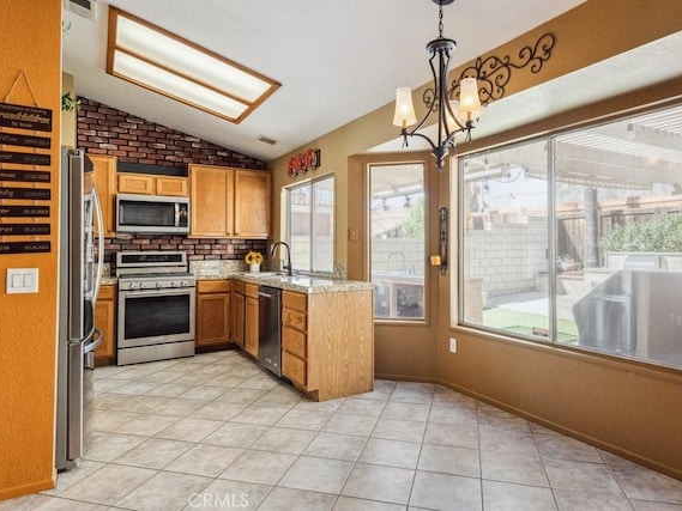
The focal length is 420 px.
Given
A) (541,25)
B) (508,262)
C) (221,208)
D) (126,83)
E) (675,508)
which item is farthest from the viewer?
(221,208)

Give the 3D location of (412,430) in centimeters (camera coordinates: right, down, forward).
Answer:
(48, 116, 277)

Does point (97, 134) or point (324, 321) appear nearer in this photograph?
point (324, 321)

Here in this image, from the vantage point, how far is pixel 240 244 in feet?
18.4

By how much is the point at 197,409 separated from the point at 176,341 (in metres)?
1.66

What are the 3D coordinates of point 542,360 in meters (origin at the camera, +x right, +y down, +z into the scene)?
(1.39, 0.73, 2.84)

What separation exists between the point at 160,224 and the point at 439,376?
11.4 feet

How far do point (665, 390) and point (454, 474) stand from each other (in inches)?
48.7

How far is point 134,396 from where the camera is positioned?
3491 millimetres

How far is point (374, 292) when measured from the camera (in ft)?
12.9

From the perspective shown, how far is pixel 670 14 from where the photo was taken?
174cm

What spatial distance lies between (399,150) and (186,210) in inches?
106

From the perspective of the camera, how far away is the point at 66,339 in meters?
2.27

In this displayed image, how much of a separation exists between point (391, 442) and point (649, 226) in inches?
78.8

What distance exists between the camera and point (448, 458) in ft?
7.79

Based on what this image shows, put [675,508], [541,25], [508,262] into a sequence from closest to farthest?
1. [675,508]
2. [541,25]
3. [508,262]

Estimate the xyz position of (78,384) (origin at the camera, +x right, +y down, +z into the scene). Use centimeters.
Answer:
(-142, 70, 233)

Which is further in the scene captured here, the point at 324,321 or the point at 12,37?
the point at 324,321

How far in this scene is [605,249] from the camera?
8.47 ft

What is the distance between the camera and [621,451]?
7.79 feet

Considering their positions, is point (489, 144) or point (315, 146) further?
point (315, 146)

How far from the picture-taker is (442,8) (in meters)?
2.27

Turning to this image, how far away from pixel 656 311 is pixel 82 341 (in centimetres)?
322
